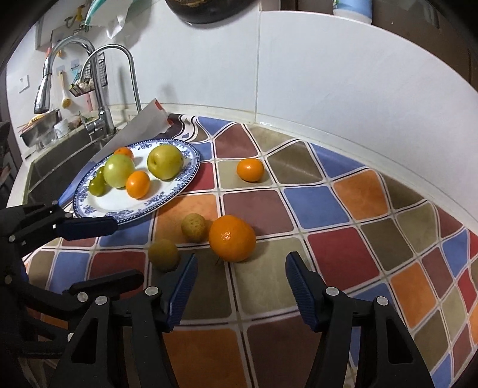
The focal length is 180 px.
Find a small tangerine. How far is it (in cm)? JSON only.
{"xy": [250, 170], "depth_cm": 22.8}
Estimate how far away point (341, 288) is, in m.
0.137
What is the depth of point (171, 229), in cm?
18.2
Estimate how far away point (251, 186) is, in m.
0.236
